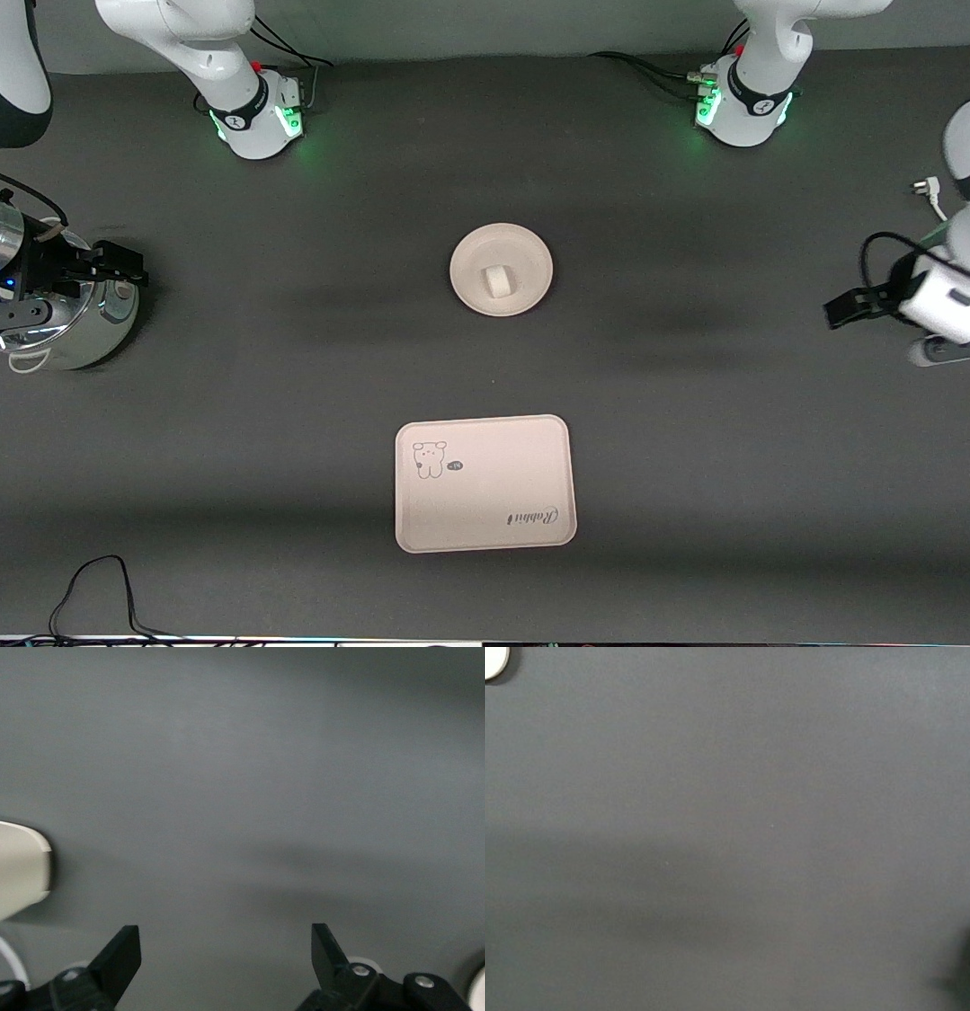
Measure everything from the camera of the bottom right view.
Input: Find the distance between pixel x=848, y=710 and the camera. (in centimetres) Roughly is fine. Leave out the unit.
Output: 49
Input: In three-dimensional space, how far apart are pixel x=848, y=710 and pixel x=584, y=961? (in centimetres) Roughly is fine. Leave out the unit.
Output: 42
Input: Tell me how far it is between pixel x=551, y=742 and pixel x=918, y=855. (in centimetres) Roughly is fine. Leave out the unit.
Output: 41
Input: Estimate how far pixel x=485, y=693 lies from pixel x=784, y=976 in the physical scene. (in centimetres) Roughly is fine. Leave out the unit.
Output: 45
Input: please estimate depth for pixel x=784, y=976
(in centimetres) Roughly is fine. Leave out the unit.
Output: 55
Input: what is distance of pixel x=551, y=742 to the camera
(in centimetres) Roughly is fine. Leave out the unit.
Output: 54
